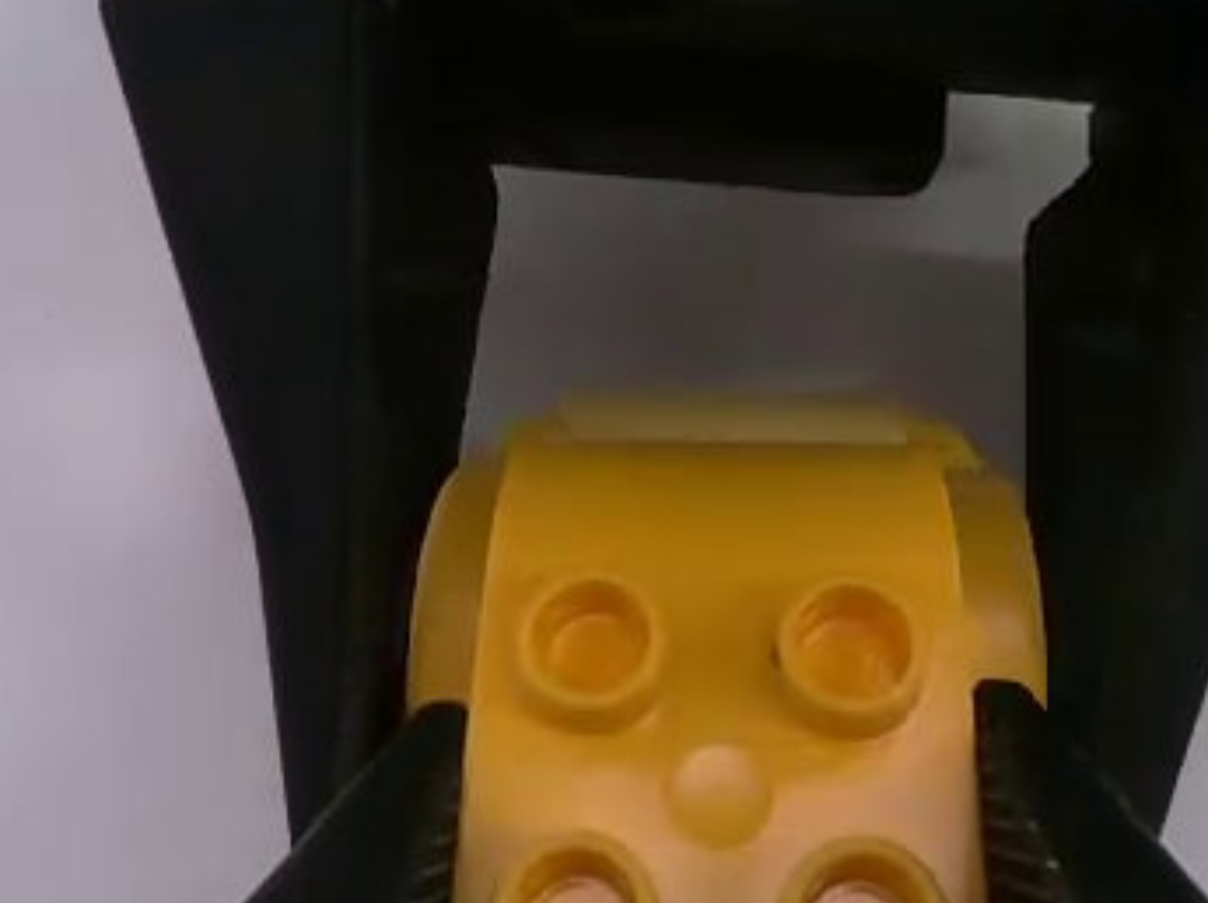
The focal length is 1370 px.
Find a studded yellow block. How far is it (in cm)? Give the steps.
Location: (719, 621)
Edge pixels: (467, 750), (971, 750)
Size in the image = 971 - 467 = 504 px
Real size ≈ 3.1 cm
Depth = focal length · real size / size in the image = 1370 · 3.1 / 504 = 8.4 cm
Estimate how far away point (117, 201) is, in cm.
18.1
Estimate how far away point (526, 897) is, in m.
0.079
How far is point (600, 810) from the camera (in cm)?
8.3
